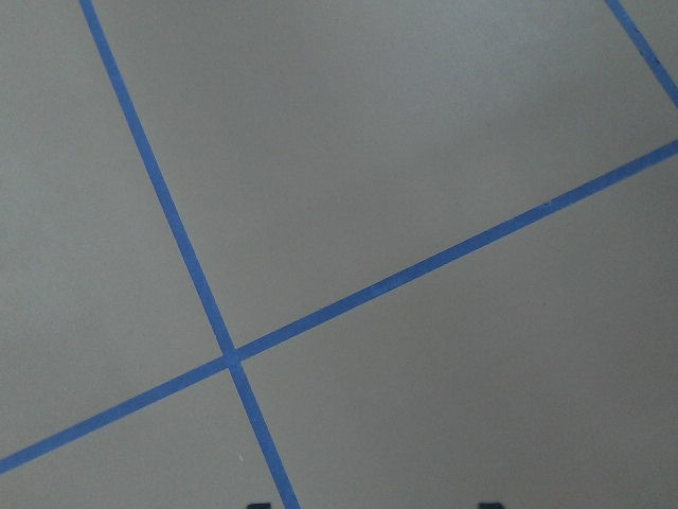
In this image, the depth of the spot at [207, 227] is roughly 39 centimetres.
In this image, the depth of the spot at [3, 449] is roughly 37 centimetres.
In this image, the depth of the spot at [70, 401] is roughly 37 centimetres.
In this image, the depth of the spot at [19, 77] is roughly 43 centimetres.
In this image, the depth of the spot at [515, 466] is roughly 34 centimetres.
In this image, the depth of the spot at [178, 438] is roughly 36 centimetres.
